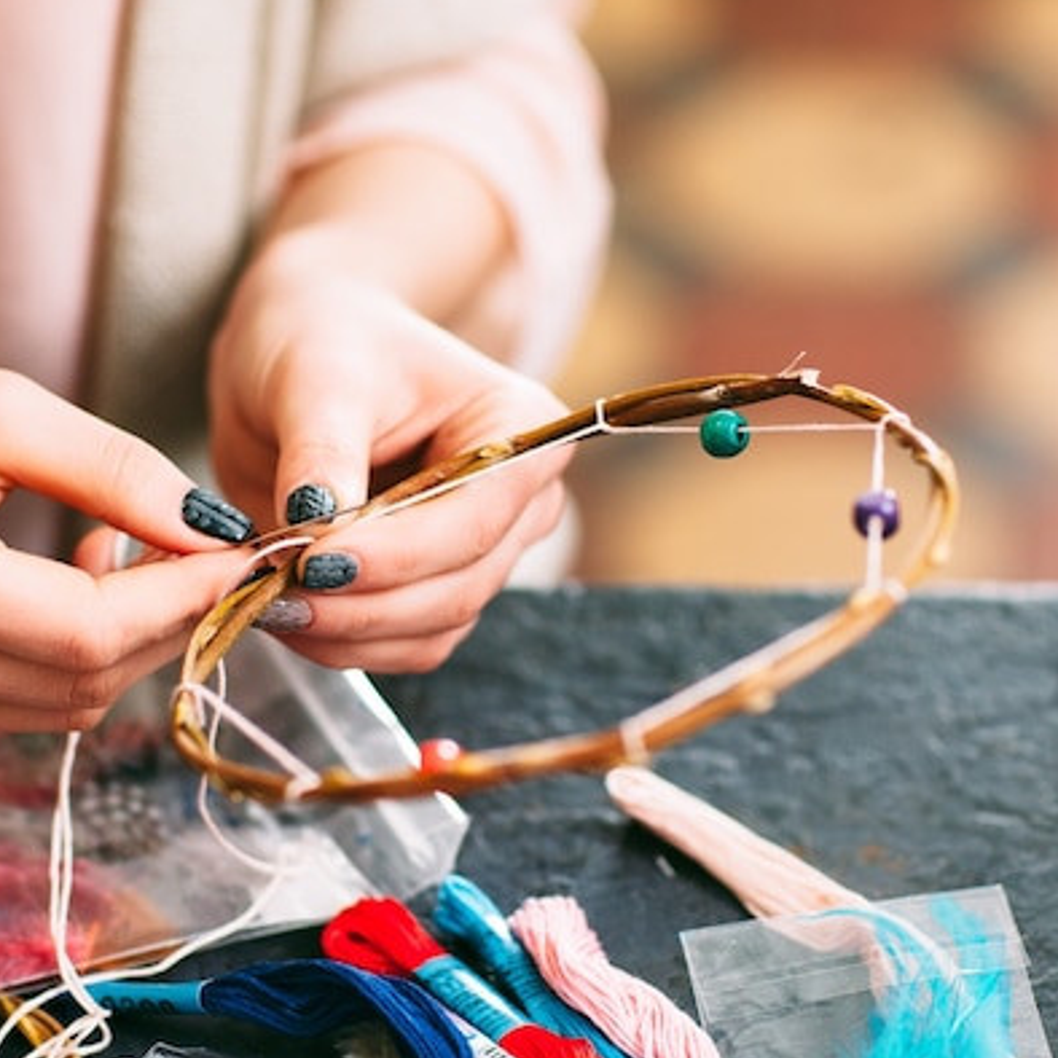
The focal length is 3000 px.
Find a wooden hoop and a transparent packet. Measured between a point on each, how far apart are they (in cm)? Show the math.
Wooden hoop: at (629, 731), depth ≈ 60.8 cm
Transparent packet: at (143, 839), depth ≈ 81.5 cm
Offset across the image ≈ 12.5 cm
Depth offset = 81.5 - 60.8 = 20.7 cm
Straight-line distance = √(offset across the image² + depth offset²) = √(12.5² + 20.7²) = 24.2 cm
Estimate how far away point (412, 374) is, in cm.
80.7
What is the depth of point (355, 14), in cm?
102.2
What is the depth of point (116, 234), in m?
0.997
